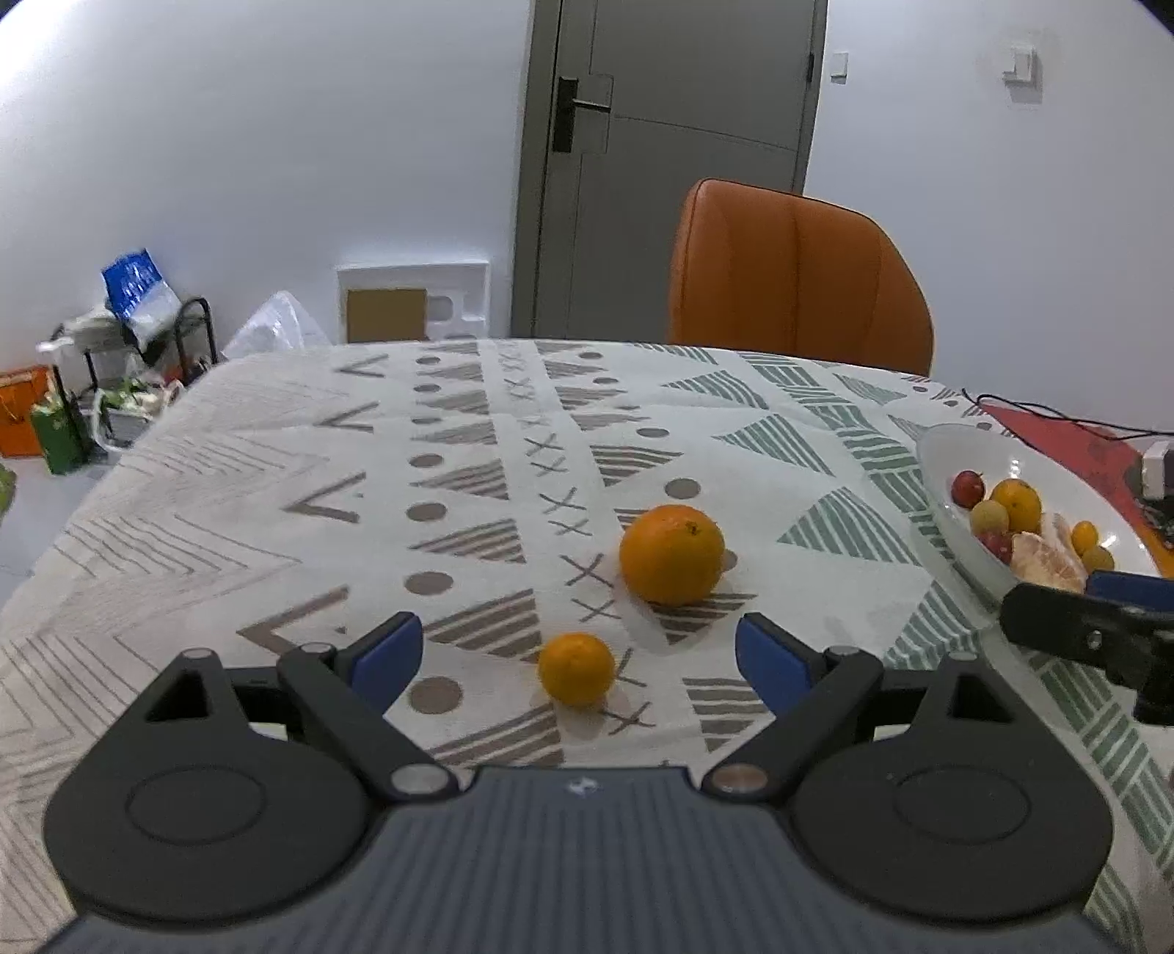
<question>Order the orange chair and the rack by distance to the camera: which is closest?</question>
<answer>orange chair</answer>
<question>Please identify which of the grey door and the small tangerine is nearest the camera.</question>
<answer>small tangerine</answer>
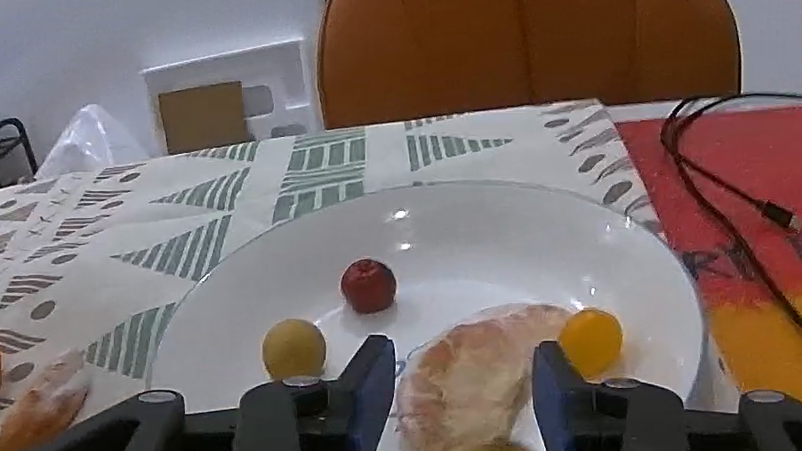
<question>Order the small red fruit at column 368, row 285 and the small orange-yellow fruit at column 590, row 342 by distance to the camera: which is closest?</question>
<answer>small orange-yellow fruit</answer>
